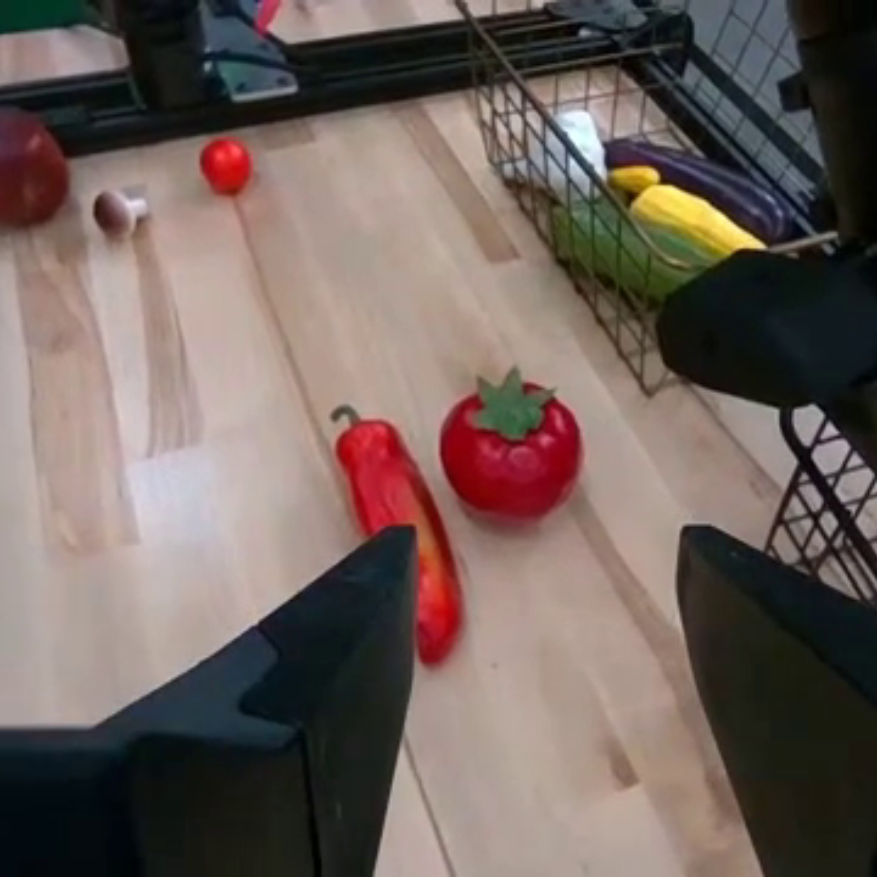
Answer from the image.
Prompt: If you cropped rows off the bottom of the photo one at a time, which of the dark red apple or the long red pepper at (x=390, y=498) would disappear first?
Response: the long red pepper

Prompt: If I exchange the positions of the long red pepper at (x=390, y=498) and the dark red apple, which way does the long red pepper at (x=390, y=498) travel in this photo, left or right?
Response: left

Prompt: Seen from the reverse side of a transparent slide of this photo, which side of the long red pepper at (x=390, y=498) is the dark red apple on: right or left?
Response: right

